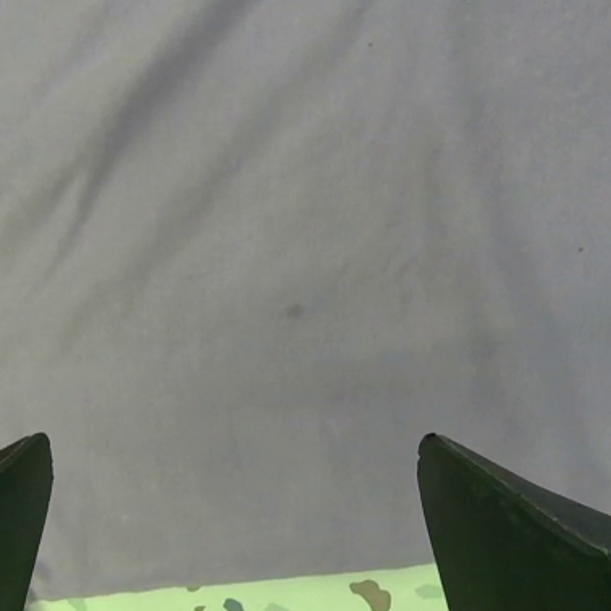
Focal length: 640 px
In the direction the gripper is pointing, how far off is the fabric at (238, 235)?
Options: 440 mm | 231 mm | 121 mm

121 mm

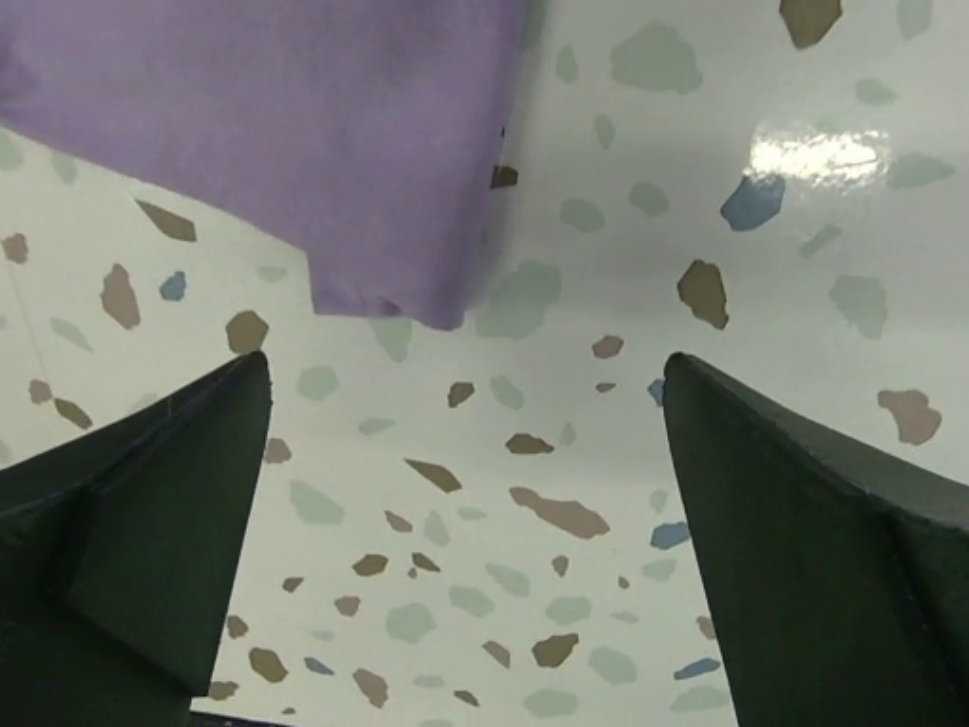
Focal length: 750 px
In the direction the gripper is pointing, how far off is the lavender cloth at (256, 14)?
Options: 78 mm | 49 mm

78 mm

